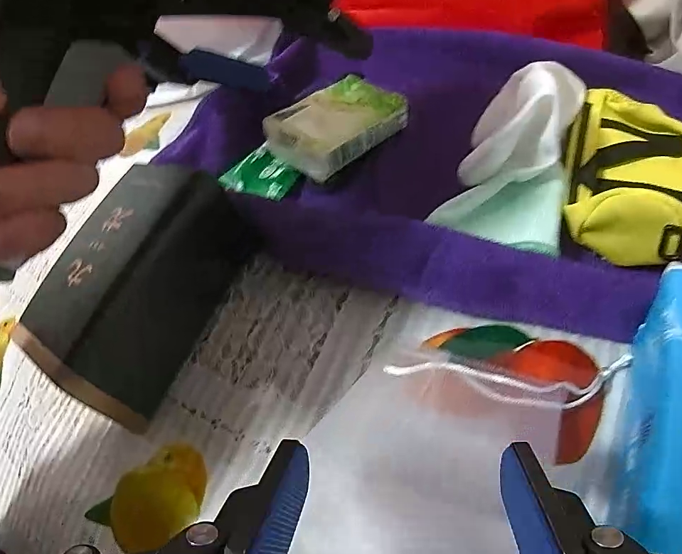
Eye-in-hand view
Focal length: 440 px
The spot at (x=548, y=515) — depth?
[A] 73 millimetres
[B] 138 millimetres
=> A
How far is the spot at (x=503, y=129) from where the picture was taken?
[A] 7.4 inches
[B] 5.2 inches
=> A
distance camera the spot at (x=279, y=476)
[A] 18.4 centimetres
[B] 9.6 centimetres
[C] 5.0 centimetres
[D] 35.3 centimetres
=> B
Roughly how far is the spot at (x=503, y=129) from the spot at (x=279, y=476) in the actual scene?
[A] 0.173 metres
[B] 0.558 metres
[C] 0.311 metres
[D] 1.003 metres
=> A
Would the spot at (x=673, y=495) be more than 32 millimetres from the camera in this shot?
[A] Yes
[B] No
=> A
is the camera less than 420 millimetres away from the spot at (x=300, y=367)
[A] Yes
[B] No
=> A
